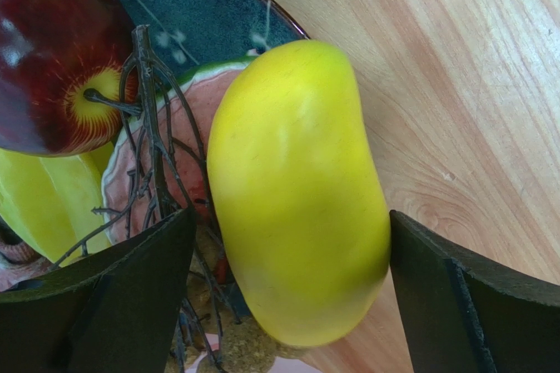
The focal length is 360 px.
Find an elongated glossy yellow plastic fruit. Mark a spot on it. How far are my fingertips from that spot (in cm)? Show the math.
Where the fingertips would meet: pixel (291, 222), depth ≈ 14.9 cm
Elongated glossy yellow plastic fruit: pixel (297, 191), depth ≈ 11.2 cm
Forward = object depth - fingertip depth = 11.2 - 14.9 = -3.7 cm
Right of the fingertips ≈ 0.2 cm
Down from the fingertips ≈ -1.4 cm
Distance = sqrt(forward^2 + right^2 + down^2) = sqrt((-3.7)^2 + 0.2^2 + (-1.4)^2) = 4.0 cm
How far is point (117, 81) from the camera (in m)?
0.132
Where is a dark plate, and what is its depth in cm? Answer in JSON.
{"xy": [199, 18], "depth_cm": 15.3}
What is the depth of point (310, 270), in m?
0.123
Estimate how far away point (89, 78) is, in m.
0.124
